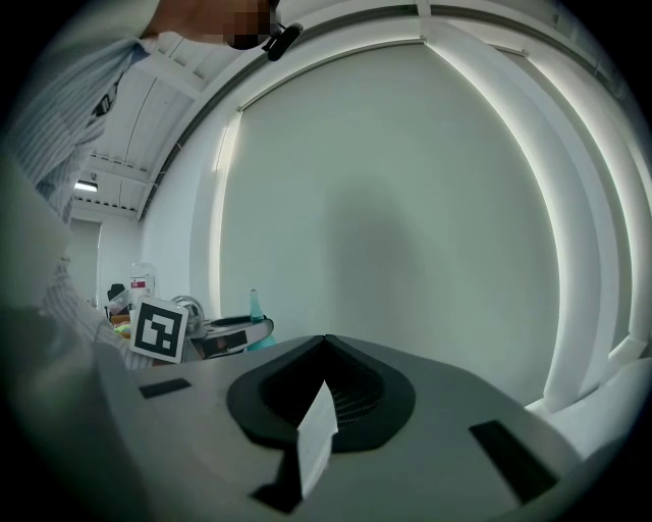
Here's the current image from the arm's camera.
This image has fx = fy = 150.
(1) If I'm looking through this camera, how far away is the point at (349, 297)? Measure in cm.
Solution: ~49.4 centimeters
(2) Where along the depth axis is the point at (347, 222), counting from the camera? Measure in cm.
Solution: ~51.5 centimeters
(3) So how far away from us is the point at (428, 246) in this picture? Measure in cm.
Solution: ~40.8 centimeters
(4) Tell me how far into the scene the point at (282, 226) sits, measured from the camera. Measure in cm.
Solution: ~62.6 centimeters
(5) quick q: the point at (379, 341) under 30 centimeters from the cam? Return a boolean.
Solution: false
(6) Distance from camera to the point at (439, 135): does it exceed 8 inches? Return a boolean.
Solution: true
